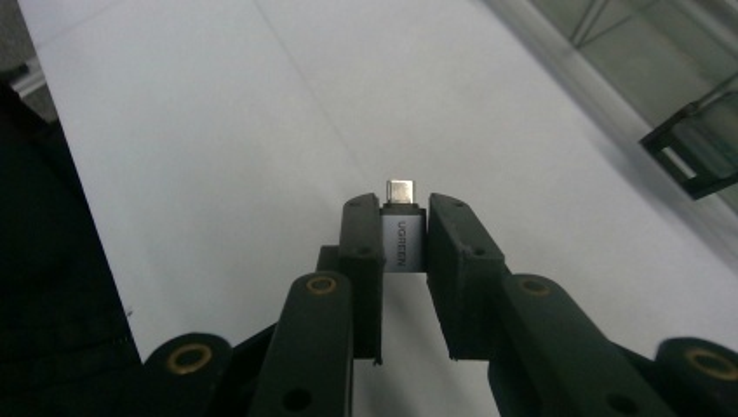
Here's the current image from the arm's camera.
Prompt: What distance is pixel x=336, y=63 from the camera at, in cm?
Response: About 17 centimeters.

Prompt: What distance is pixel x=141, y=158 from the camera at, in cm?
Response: About 17 centimeters.

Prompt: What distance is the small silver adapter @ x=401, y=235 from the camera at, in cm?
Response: About 10 centimeters.

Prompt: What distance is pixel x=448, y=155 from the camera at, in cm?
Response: About 15 centimeters.

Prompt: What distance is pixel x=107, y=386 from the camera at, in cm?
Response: About 14 centimeters.

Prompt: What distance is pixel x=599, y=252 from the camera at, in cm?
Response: About 13 centimeters.

